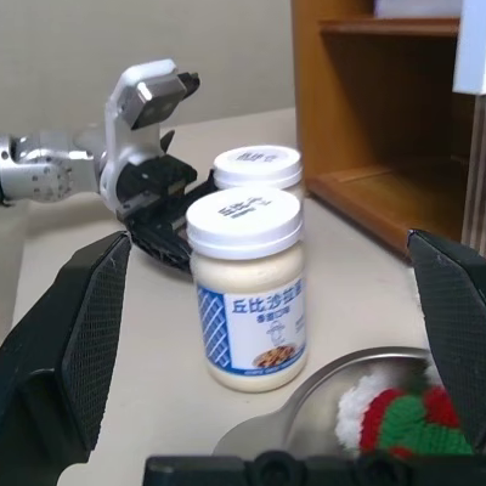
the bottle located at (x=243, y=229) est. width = 5.4 centimetres
